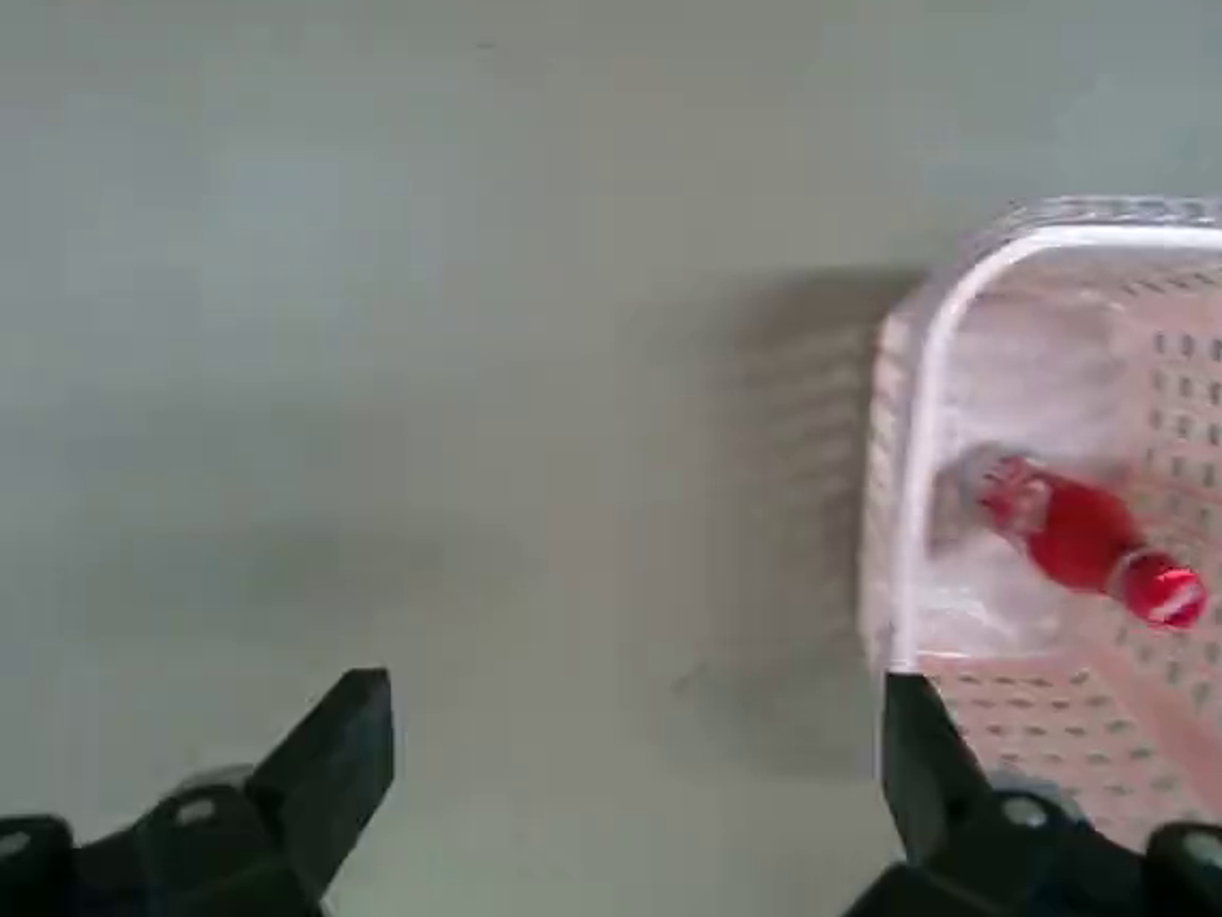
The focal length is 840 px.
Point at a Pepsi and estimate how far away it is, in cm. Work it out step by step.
Location: (1083, 540)
Edge pixels: (1073, 589), (1113, 496)
Size in the image = √((1113 − 1073)² + (589 − 496)²) = 101 px
Real size ≈ 4.8 cm
Distance from the camera = focal length × real size ÷ size in the image = 840 × 4.8 ÷ 101 = 39.9 cm
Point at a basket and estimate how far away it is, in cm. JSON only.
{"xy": [898, 507], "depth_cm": 34.2}
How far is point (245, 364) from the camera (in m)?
0.493
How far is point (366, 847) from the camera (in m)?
0.549
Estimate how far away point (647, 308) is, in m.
0.487
